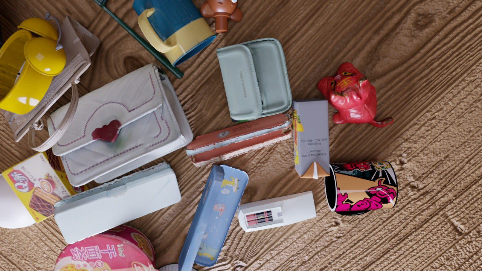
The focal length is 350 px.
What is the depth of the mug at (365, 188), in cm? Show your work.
Endpoints: (325, 188), (397, 188)
Actual span ≈ 12.7 cm
Span in pixels = 397 − 325 = 72 px
Depth = focal length × actual span / span in pixels = 350 × 12.7 / 72 = 61.7 cm
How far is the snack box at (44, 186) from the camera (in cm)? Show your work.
Endpoints: (15, 198), (61, 165)
Actual span ≈ 9.9 cm
Span in pixels = √((61 − 15)² + (198 − 165)²) = 57 px
Depth = focal length × actual span / span in pixels = 350 × 9.9 / 57 = 60.8 cm
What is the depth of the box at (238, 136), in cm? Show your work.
Endpoints: (187, 154), (291, 123)
Actual span ≈ 18.5 cm
Span in pixels = √((291 − 187)² + (154 − 123)²) = 109 px
Depth = focal length × actual span / span in pixels = 350 × 18.5 / 109 = 59.4 cm
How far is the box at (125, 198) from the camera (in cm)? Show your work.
Endpoints: (57, 225), (176, 180)
Actual span ≈ 21.6 cm
Span in pixels = √((176 − 57)² + (225 − 180)²) = 127 px
Depth = focal length × actual span / span in pixels = 350 × 21.6 / 127 = 59.5 cm
